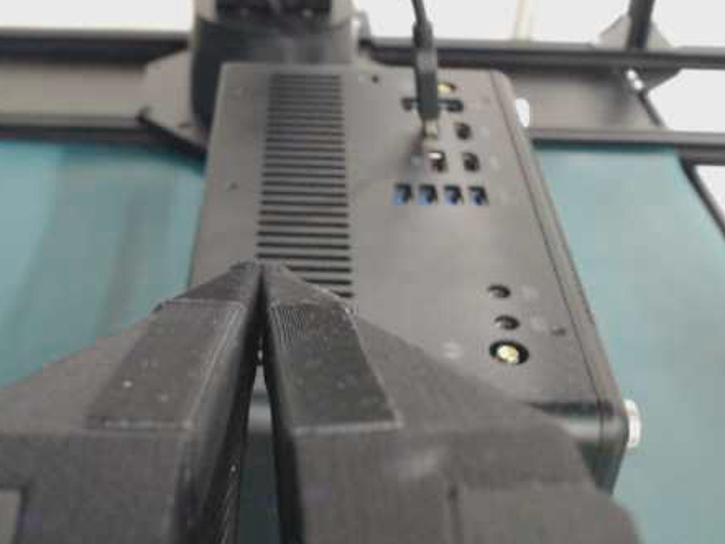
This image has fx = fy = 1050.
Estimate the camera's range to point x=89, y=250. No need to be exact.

66 cm.

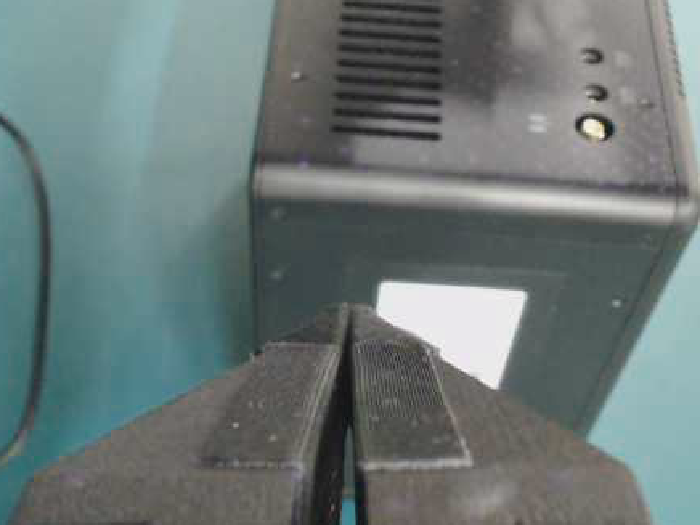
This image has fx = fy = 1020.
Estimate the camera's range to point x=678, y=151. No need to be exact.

28 cm.

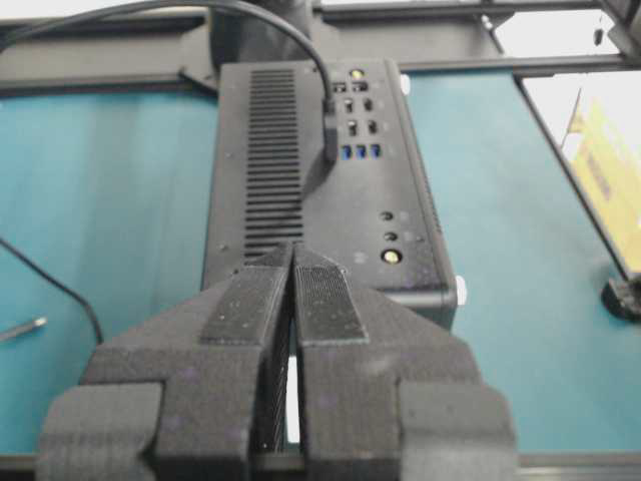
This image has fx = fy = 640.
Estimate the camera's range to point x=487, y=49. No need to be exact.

85 cm.

